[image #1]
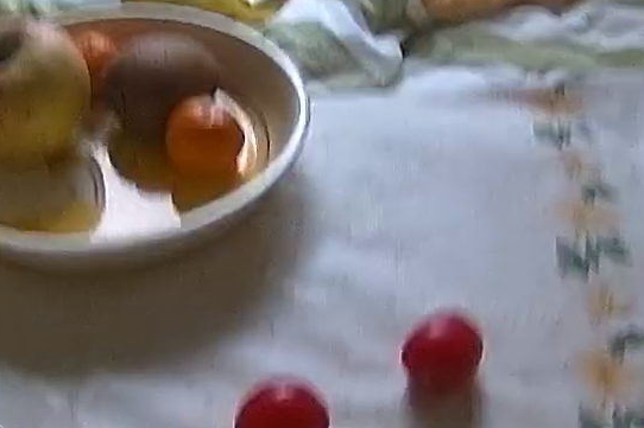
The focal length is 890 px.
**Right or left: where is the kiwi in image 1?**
left

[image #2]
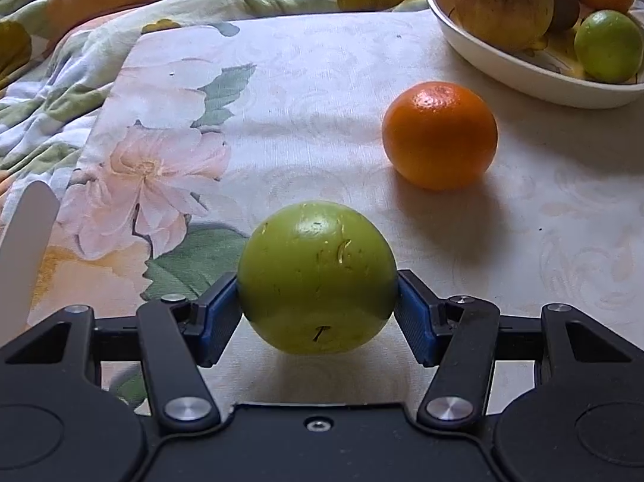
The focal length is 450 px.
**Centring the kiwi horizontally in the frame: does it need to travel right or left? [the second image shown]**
left

